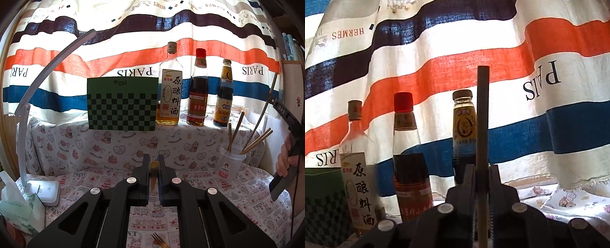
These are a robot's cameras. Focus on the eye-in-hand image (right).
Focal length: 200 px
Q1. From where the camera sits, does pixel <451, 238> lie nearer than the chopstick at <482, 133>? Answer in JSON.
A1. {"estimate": true}

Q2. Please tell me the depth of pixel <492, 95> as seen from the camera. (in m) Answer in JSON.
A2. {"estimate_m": 0.34}

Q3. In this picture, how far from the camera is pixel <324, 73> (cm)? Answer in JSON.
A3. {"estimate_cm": 34}

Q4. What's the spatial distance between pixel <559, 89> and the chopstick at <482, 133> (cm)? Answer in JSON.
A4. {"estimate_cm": 18}

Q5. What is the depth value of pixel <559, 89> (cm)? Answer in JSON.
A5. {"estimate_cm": 23}

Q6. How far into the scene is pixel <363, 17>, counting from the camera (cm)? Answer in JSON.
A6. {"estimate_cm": 39}

